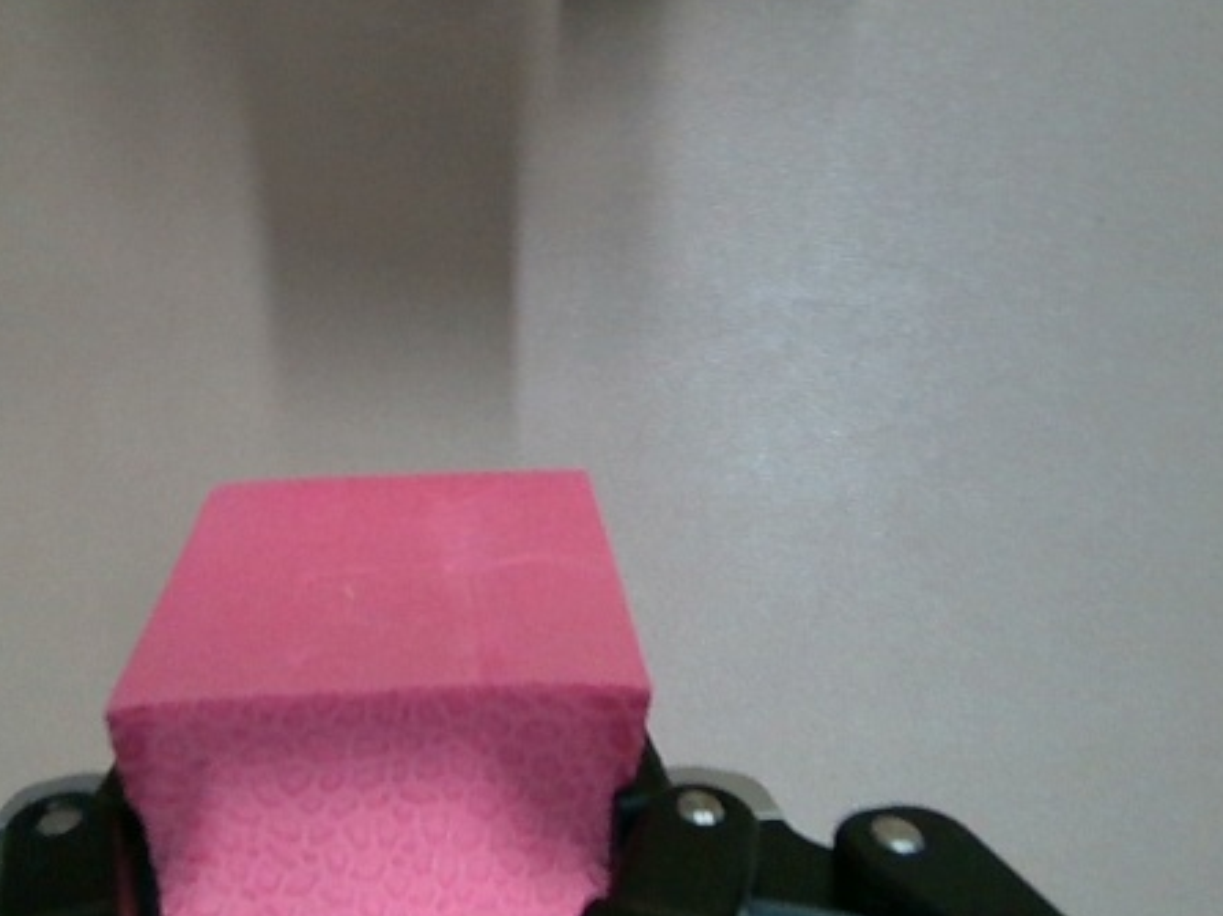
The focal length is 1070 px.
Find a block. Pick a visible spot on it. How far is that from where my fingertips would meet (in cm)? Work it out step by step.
Where the fingertips would meet: pixel (399, 706), depth: about 16.4 cm
Block: pixel (382, 697), depth: about 11.2 cm
Ahead = object depth - fingertip depth = 11.2 - 16.4 = -5.2 cm
Right of the fingertips: about 0.2 cm
Down from the fingertips: about -2.0 cm
Total distance = sqrt(ahead^2 + right^2 + down^2) = sqrt((-5.2)^2 + 0.2^2 + (-2.0)^2) = 5.6 cm
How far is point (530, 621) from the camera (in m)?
0.125
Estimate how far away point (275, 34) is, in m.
0.261
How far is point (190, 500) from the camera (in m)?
0.302
